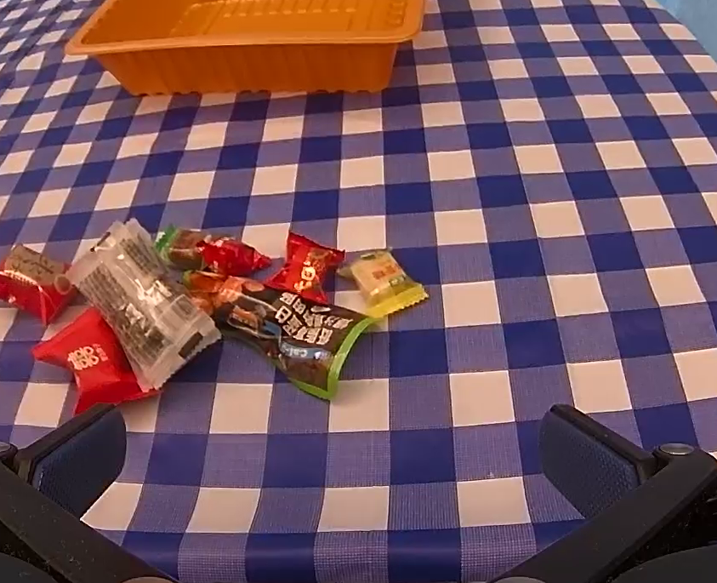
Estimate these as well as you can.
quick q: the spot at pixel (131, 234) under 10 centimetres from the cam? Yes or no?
no
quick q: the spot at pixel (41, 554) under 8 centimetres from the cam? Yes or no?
yes
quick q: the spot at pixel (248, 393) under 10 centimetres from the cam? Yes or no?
no
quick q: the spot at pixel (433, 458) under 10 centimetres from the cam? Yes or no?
no
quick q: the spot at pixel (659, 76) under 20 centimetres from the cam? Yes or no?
no
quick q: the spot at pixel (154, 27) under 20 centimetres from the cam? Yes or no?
no
